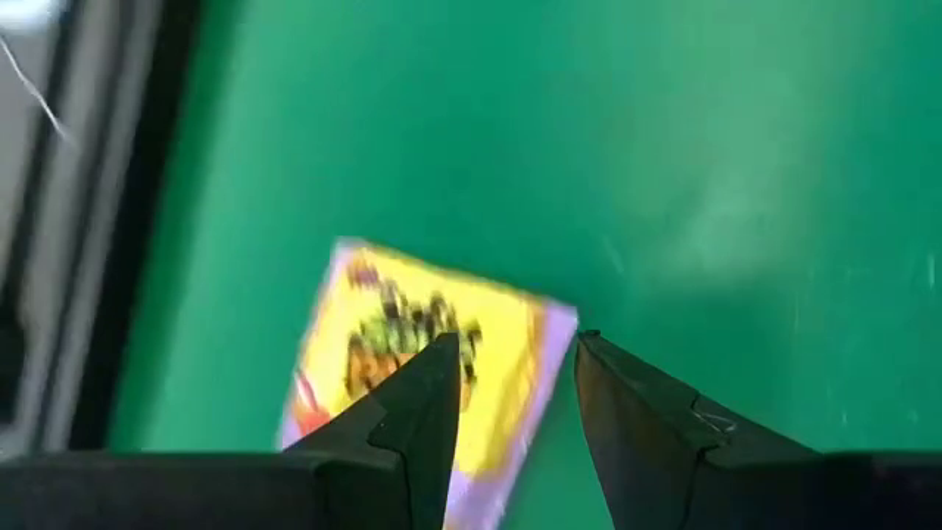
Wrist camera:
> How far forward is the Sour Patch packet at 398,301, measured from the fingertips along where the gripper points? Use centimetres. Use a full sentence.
Looking down the gripper's axis, the fingertips are behind the Sour Patch packet at 398,301 by 3.7 centimetres.
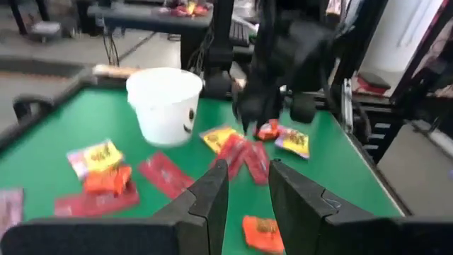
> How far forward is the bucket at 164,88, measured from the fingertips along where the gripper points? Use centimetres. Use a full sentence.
Looking down the gripper's axis, the fingertips are behind the bucket at 164,88 by 41.6 centimetres.
